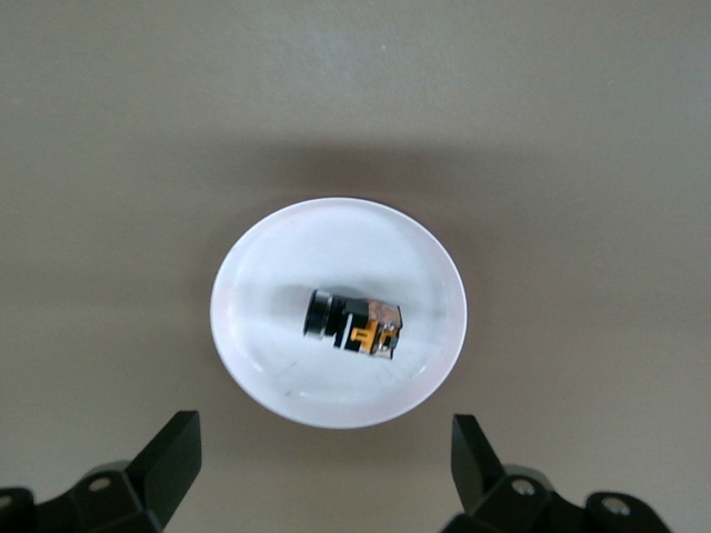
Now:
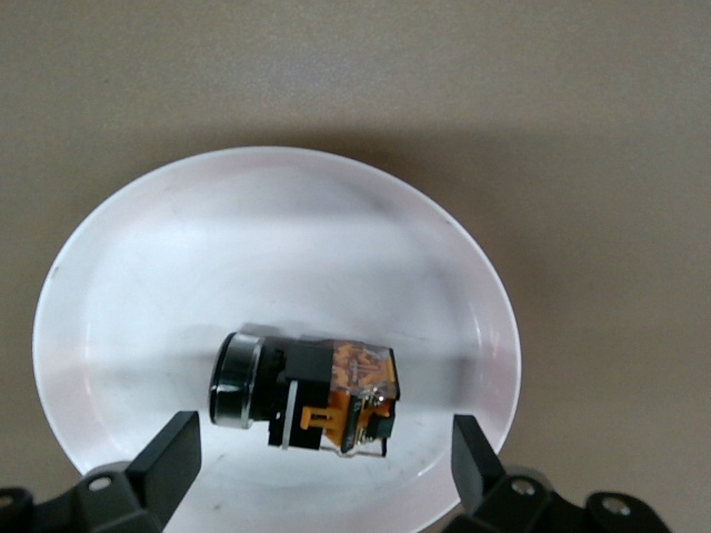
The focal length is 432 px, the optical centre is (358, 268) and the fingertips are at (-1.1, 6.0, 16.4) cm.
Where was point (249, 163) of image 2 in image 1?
[334, 204]
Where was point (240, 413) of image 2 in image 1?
[320, 331]
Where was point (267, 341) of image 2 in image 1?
[334, 295]
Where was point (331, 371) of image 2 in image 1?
[368, 312]
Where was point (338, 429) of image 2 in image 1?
[369, 341]
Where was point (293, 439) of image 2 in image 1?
[346, 345]
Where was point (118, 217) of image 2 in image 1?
[265, 225]
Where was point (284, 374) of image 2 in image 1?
[345, 310]
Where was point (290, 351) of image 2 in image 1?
[347, 301]
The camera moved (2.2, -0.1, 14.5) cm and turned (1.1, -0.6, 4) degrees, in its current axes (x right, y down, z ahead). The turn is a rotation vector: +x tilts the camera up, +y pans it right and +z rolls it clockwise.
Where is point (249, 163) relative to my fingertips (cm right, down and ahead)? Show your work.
Same point in image 1: (334, 204)
Lens distortion: small
Without the rotation = (334, 204) rotated by (-1.1, 0.6, -4) degrees = (334, 214)
Shift in x = 334 - 249 = 85 px
Pixels from centre = 334 - 358 = -24 px
Depth = (focal length · move right - pixels from centre · move ahead) / shift = (432 · 2.2 - (-24) · 14.5) / 85 = (950.4 - (-348)) / 85 = 1298.4 / 85 = 15.3 cm
Right of the camera = (x - centre x) · depth / focal length = (249 - 358) · 15.3 / 432 = -3.9 cm
Down from the camera = (y - centre y) · depth / focal length = (163 - 268) · 15.3 / 432 = -3.7 cm
Offset = (right, down, depth) - fingertips = (-3.9, -3.7, 15.3) - (-1.1, 6.0, 16.4) = (-2.8, -9.7, -1.1) cm
If I closed now, would that point be between the fingertips? no
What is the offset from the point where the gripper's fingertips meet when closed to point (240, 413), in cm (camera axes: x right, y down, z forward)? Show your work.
Same point in image 1: (320, 331)
Lens distortion: small
Without the rotation = (320, 331) rotated by (-1.1, 0.6, -4) degrees = (329, 342)
Shift in x = 329 - 240 = 89 px
Pixels from centre = 329 - 358 = -29 px
Depth = (focal length · move right - pixels from centre · move ahead) / shift = (432 · 2.2 - (-29) · 14.5) / 89 = (950.4 - (-420.5)) / 89 = 1370.9 / 89 = 15.4 cm
Right of the camera = (x - centre x) · depth / focal length = (240 - 358) · 15.4 / 432 = -4.2 cm
Down from the camera = (y - centre y) · depth / focal length = (413 - 268) · 15.4 / 432 = 5.2 cm
Offset = (right, down, depth) - fingertips = (-4.2, 5.2, 15.4) - (-1.1, 6.0, 16.4) = (-3.1, -0.8, -1.0) cm
If I closed now, would that point be between the fingertips? maybe
